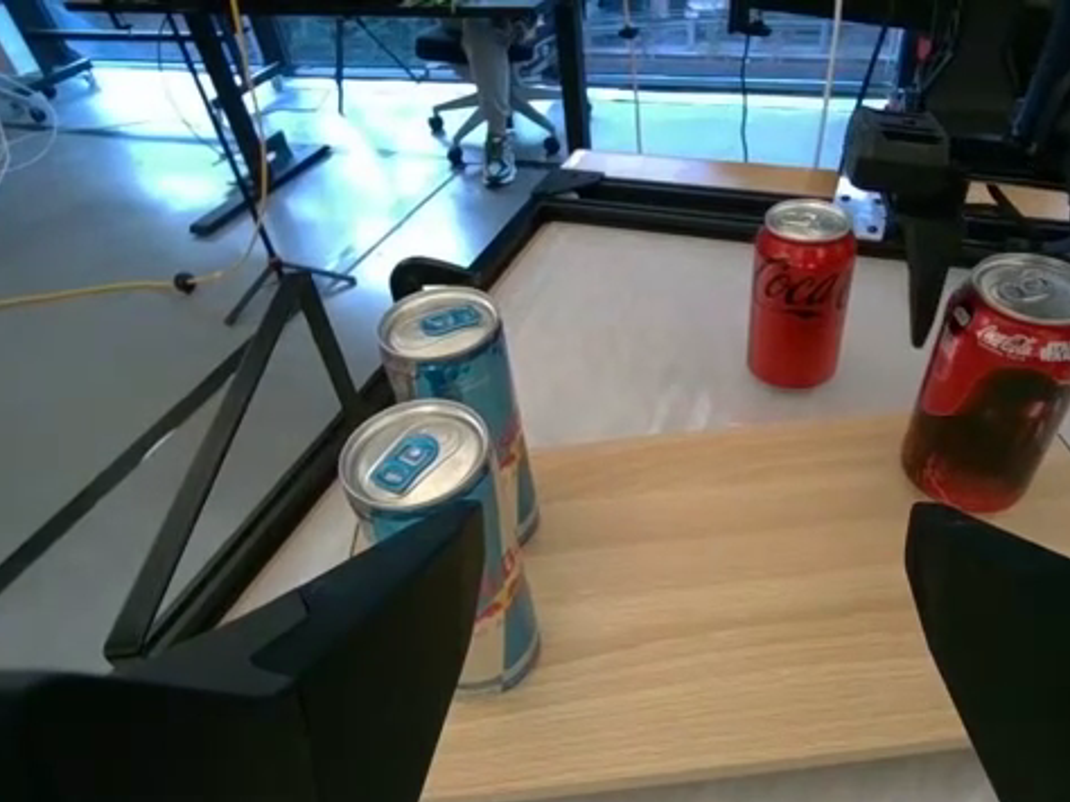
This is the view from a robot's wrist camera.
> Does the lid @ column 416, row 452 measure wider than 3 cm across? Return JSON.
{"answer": true}
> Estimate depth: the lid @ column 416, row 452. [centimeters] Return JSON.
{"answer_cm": 25.0}
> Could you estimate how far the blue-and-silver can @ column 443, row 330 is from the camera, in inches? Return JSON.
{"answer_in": 11.9}
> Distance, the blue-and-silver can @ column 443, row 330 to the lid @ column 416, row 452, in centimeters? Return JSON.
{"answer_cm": 7.1}
